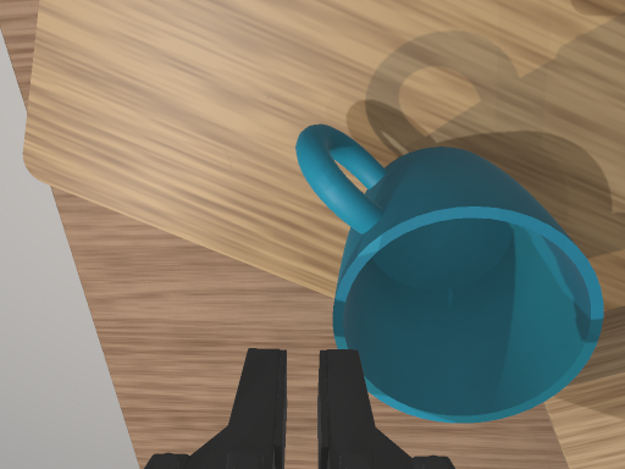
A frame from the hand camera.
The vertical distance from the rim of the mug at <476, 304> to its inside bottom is 2.7 inches.
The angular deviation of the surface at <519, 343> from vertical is 2°.
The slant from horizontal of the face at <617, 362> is 90°.
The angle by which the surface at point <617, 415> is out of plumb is 90°.
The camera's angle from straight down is 27°.
